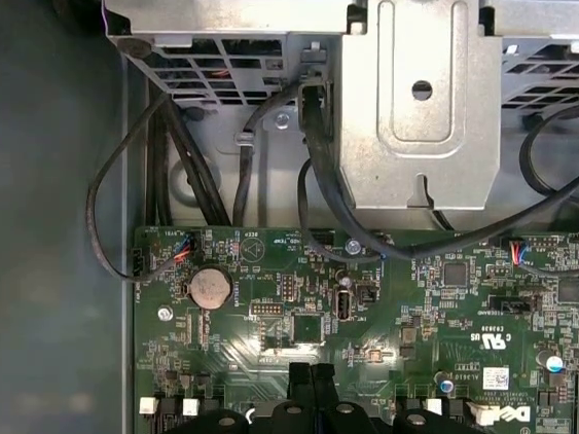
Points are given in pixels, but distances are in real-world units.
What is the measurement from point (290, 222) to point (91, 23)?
126 mm

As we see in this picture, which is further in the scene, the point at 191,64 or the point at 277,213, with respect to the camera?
the point at 277,213

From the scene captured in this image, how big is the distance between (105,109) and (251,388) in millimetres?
151

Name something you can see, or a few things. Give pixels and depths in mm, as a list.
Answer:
- drive cage [418, 105]: 123 mm

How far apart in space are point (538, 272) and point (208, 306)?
0.535 feet

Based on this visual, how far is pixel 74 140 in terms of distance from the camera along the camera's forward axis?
153mm

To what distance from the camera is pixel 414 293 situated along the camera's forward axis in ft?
0.674

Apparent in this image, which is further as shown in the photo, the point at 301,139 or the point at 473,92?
the point at 301,139

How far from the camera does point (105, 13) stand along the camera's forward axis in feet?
0.416

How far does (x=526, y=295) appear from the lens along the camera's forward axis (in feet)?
0.671

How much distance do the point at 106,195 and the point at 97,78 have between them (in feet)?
0.164

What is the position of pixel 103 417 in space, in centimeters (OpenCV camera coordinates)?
(-8.4, 9.0, 18.0)

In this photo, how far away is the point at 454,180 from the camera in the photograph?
12.3 cm

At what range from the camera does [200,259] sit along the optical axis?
206mm

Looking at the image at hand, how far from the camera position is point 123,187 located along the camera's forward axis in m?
0.198

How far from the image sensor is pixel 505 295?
0.671 ft

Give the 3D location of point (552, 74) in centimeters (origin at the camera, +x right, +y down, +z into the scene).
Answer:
(10.2, -5.5, 15.7)
